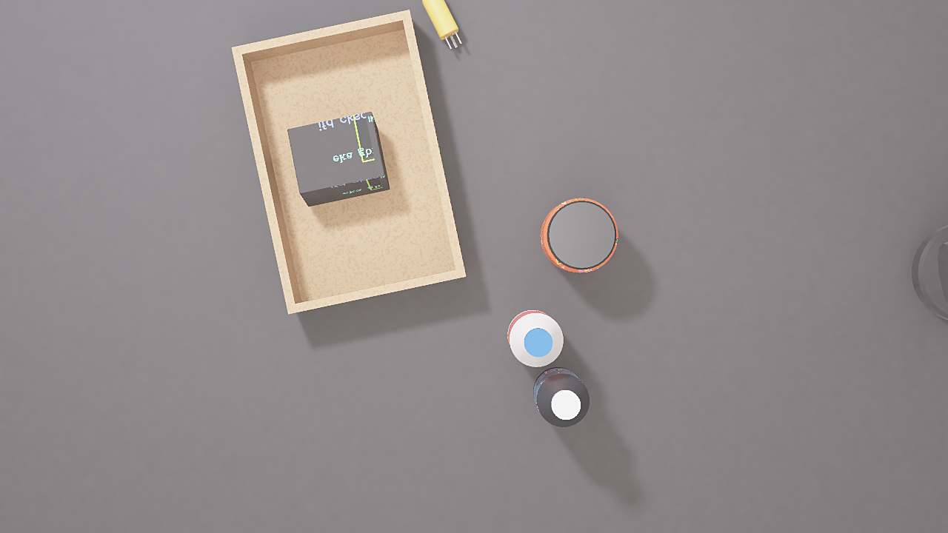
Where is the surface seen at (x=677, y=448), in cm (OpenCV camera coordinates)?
(23.3, 20.9, 187.3)

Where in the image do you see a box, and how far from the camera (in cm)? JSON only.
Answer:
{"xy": [338, 159], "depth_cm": 179.2}

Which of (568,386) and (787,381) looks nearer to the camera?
(568,386)

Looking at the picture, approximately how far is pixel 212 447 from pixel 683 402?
0.542 metres

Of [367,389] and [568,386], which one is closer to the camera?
[568,386]

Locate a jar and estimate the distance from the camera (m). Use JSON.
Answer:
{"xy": [579, 235], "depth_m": 1.762}

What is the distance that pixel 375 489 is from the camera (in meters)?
1.873

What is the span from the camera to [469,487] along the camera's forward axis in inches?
73.74

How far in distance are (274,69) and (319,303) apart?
0.923 ft

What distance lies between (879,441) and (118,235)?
2.967ft

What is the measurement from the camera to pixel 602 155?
1.871m

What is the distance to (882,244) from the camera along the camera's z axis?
6.140 ft

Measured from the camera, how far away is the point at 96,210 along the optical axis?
1871mm

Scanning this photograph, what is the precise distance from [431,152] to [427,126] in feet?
0.097

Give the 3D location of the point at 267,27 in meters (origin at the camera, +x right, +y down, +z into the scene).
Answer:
(-0.236, -0.274, 1.870)

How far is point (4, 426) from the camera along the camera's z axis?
1873 mm

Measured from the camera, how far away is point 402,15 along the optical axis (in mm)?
1795

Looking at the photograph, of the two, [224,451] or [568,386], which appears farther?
[224,451]

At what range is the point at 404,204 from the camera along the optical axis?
1.868 m
